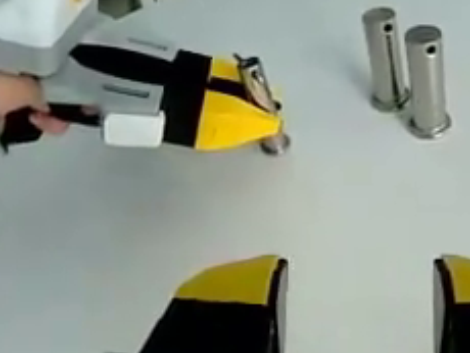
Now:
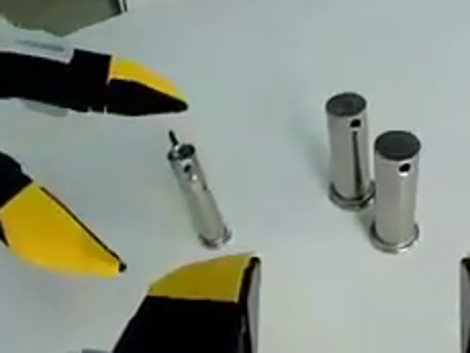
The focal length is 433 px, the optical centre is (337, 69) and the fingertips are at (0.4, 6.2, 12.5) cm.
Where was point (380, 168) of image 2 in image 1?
[411, 60]
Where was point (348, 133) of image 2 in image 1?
[383, 38]
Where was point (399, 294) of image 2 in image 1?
[434, 182]
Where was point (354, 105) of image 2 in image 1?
[385, 12]
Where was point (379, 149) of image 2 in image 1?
[408, 41]
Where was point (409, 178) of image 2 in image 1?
[436, 62]
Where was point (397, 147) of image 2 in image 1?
[423, 35]
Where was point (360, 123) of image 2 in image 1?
[392, 28]
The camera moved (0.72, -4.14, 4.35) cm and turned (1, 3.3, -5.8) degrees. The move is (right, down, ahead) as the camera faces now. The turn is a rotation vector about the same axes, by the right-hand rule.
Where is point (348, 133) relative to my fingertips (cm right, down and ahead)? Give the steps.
Same point in image 1: (383, 38)
Lens distortion: small
With the camera's turn undone = (383, 38) rotated by (-1, -3.3, 5.8) degrees = (360, 49)
Disparity in y = 49 - 133 = -84 px
Pixels from centre = 49 - 69 = -20 px
Depth = (focal length · move down - pixels from centre · move ahead) / disparity = (433 · (-4.14) - (-20) · 4.35) / (-84) = (-1792.62 - (-87)) / (-84) = -1705.62 / (-84) = 20.3 cm
Right of the camera = (x - centre x) · depth / focal length = (348 - 337) · 20.3 / 433 = 0.5 cm
Down from the camera = (y - centre y) · depth / focal length = (133 - 69) · 20.3 / 433 = 3.0 cm
Offset = (right, down, depth) - fingertips = (0.5, 3.0, 20.3) - (0.4, 6.2, 12.5) = (0.1, -3.2, 7.8) cm
Is that point where the fingertips would close? no
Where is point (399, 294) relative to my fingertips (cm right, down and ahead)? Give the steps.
Same point in image 1: (434, 182)
Lens distortion: too large to triangulate
Depth by eye ≈ 18.1 cm
Right of the camera ≈ 2.9 cm
Down from the camera ≈ 10.5 cm
Offset = (right, down, depth) - fingertips = (2.9, 10.5, 18.1) - (0.4, 6.2, 12.5) = (2.5, 4.3, 5.6) cm
Is that point where the fingertips would close? no
